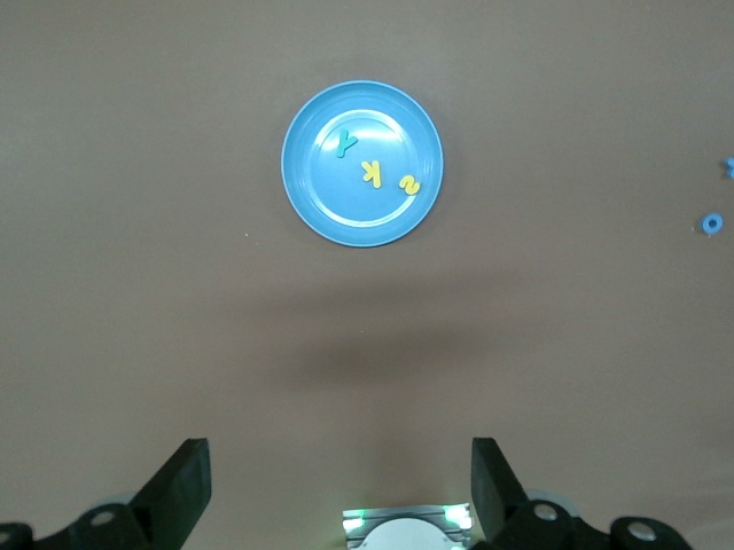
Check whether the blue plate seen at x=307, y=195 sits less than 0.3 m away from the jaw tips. No.
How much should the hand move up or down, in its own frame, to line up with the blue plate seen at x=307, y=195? Up: 0.134 m.
